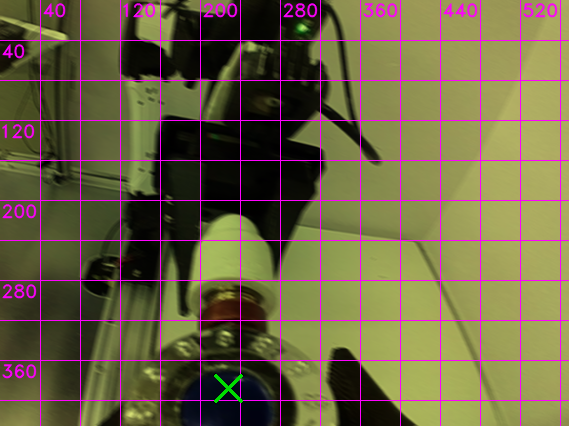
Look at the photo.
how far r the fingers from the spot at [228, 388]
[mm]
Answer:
About 27mm.
